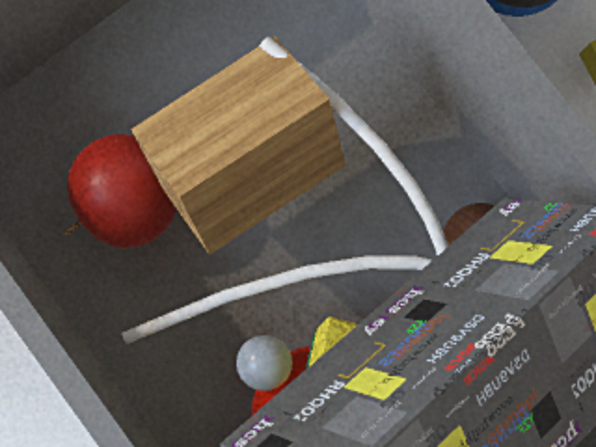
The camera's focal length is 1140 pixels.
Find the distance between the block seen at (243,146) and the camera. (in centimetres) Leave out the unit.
51.4
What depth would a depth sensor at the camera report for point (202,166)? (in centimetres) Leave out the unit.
51.3
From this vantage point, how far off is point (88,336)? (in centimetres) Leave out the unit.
61.4
